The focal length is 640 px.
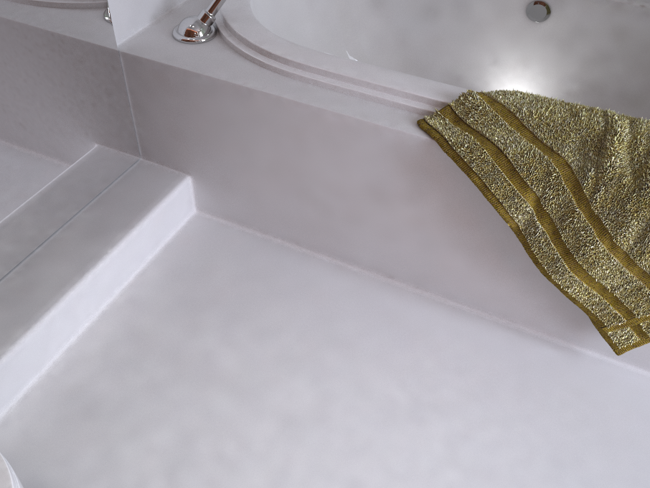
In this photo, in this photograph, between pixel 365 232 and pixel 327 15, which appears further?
pixel 327 15

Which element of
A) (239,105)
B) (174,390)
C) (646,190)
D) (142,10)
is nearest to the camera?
(646,190)

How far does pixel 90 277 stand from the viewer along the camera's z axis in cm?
146

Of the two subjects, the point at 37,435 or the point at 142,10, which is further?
the point at 142,10

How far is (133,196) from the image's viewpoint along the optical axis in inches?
65.4

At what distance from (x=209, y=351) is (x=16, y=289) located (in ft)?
1.48

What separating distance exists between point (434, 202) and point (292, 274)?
1.43ft

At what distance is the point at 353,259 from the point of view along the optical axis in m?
1.66

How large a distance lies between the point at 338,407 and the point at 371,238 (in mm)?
433

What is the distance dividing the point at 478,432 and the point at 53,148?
1.13 meters

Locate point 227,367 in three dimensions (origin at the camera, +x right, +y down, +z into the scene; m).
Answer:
(-0.22, 0.28, 1.44)

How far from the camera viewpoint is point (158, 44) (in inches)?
62.3

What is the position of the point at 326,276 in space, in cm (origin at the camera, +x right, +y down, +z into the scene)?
(0, 8, 165)

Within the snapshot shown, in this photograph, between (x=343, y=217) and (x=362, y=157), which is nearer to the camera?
(x=362, y=157)

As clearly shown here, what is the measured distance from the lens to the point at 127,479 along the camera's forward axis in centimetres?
124

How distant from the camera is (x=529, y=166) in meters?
1.25

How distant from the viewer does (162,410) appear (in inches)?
53.3

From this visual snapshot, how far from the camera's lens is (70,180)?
5.04 feet

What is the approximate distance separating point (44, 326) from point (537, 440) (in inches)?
42.6

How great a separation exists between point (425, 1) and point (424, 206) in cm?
90

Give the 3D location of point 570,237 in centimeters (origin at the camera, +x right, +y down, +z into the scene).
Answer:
(49, -1, 127)

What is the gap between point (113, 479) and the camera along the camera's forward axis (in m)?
1.24

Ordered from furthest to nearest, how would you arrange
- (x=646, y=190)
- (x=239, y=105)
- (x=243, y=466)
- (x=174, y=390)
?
(x=239, y=105)
(x=174, y=390)
(x=243, y=466)
(x=646, y=190)
